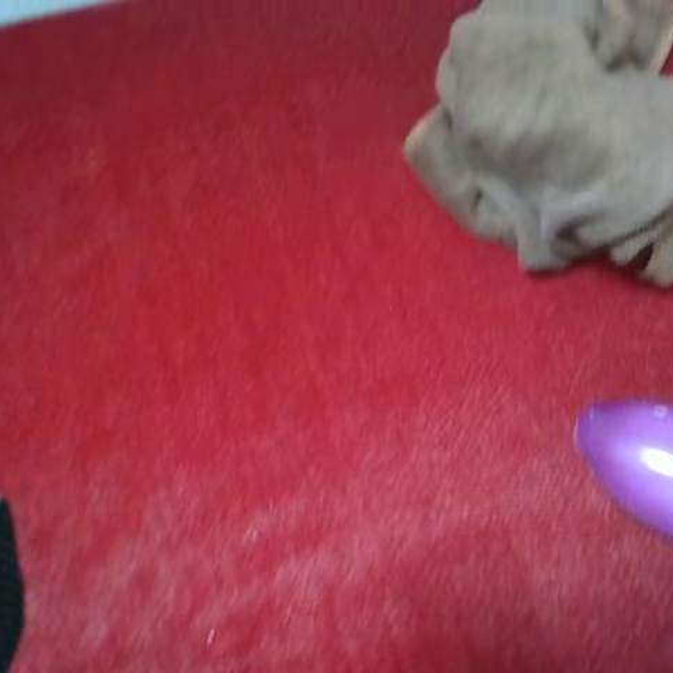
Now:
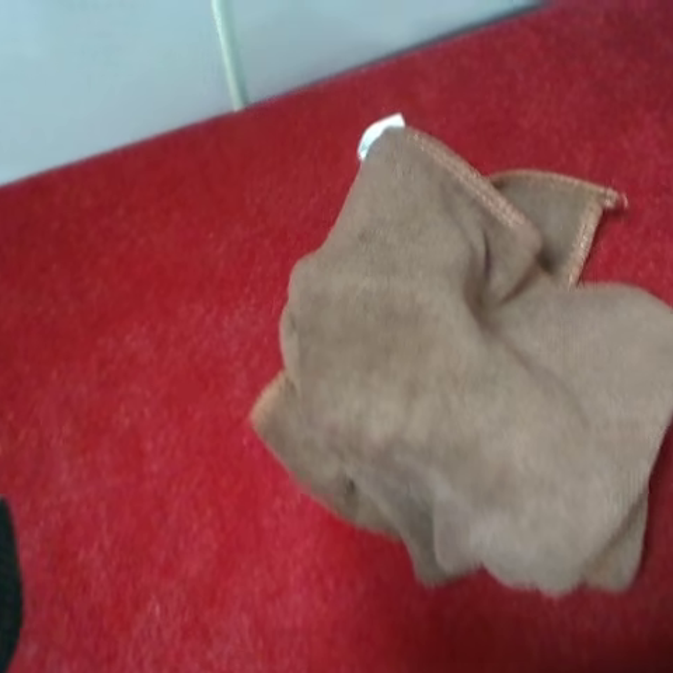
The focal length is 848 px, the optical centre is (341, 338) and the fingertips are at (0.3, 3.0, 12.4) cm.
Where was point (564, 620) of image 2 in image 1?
[623, 313]
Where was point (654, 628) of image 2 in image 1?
out of view
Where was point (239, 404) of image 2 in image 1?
[388, 145]
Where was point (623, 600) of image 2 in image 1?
[667, 305]
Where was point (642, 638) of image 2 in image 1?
out of view
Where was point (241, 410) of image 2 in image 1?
[391, 149]
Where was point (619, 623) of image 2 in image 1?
[665, 321]
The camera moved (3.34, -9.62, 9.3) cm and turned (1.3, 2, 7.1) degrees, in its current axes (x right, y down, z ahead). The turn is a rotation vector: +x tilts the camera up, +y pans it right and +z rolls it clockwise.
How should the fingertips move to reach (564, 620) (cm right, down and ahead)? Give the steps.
Same point in image 1: (623, 313)
Lens distortion: small
Corrected for the turn = (623, 313) rotated by (-1.3, -2, -7.1) degrees = (586, 300)
Parallax in y = 300 - 620 = -320 px
Pixels from centre = 300 - 338 = -38 px
Depth = (focal length * move down - pixels from centre * move ahead) / parallax = (848 * (-9.62) - (-38) * 9.3) / (-320) = (-8157.76 - (-353.4)) / (-320) = -7804.36 / (-320) = 24.4 cm
Right of the camera: about 6.3 cm
Down from the camera: about 8.0 cm
Offset = (right, down, depth) - fingertips = (6.3, 8.0, 24.4) - (0.3, 3.0, 12.4) = (6.0, 5.0, 12.0) cm
Is that point where the fingertips would close? no
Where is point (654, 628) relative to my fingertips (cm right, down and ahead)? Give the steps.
Same point in image 1: out of view, so can't triangulate
Depth by eye: about 24.7 cm
Right of the camera: about 9.0 cm
Down from the camera: about 8.3 cm
Offset = (right, down, depth) - fingertips = (9.0, 8.3, 24.7) - (0.3, 3.0, 12.4) = (8.7, 5.3, 12.3) cm
Is that point where the fingertips would close? no
